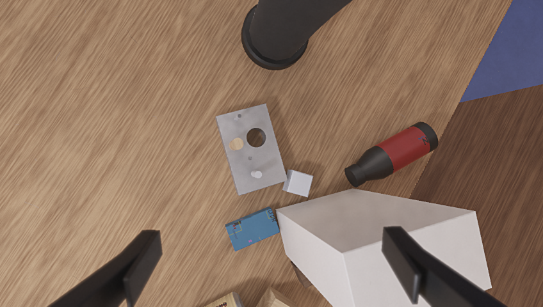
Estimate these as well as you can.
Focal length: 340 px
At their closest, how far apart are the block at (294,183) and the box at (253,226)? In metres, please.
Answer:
0.029
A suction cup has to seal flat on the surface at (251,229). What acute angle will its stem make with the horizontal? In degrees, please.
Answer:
90
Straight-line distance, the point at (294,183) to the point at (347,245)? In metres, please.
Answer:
0.184
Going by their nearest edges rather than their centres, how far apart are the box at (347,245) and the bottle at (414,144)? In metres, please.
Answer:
0.004
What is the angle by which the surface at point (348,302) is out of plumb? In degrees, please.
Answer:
0
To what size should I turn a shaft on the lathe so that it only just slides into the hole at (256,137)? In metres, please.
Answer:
0.025
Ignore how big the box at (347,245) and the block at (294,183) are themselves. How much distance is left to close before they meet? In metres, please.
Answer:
0.010
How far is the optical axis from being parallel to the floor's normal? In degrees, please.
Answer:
12
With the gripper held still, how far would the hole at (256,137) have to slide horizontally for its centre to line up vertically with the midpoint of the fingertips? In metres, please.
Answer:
0.074
